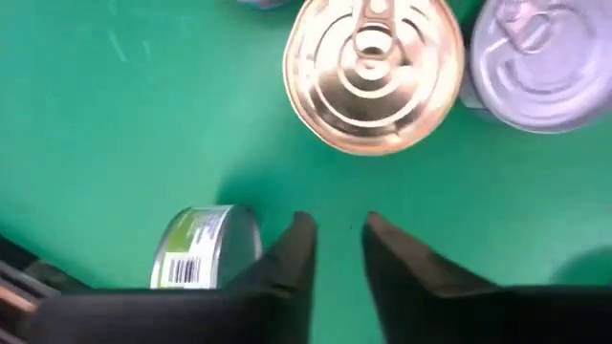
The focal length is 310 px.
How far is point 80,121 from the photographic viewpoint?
0.658 ft

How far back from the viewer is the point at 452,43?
0.15 metres

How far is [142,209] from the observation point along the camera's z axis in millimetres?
213

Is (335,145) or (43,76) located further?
(43,76)

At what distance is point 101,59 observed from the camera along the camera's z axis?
0.19 metres

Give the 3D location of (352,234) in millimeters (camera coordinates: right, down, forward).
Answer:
(30, 41, 213)

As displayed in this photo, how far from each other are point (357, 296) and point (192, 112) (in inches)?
6.70

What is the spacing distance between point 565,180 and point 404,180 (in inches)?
4.11

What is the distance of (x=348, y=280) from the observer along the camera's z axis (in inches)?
8.69

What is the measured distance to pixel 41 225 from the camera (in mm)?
219

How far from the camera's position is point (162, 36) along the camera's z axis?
0.19m

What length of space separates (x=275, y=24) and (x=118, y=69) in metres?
0.10

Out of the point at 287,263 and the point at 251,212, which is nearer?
the point at 287,263

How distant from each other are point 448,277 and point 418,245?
0.055ft

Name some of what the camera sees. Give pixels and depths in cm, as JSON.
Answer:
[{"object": "gold-lidded tin", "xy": [372, 71], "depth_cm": 15.0}, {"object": "green-labelled tin", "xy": [207, 249], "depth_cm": 13.7}, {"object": "silver-lidded tin", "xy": [540, 62], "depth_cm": 15.5}]

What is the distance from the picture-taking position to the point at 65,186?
21.1 centimetres

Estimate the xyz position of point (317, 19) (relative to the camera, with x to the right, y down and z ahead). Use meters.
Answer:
(0.004, -0.074, 0.146)

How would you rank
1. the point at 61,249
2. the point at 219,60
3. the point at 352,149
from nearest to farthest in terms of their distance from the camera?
the point at 352,149
the point at 219,60
the point at 61,249
